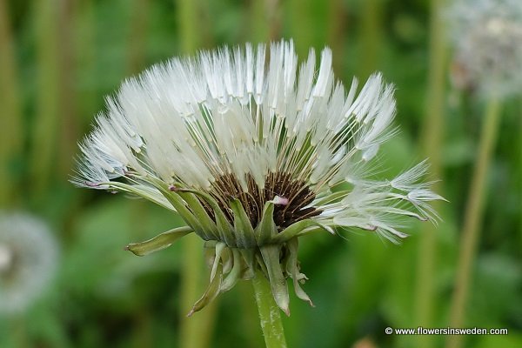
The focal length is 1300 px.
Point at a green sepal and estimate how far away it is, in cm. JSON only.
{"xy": [296, 270], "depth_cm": 14.4}
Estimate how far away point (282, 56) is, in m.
0.155
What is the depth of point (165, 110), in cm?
15.0
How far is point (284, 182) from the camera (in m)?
0.152
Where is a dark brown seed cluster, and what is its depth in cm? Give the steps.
Location: (264, 196)
Edges: (210, 192), (320, 210)
Apparent span = √((320 - 210)² + (210 - 192)²) = 111 px
Actual span ≈ 1.3 cm
Distance from the camera = focal length × actual span / apparent span = 1300 × 1.3 / 111 = 15.2 cm
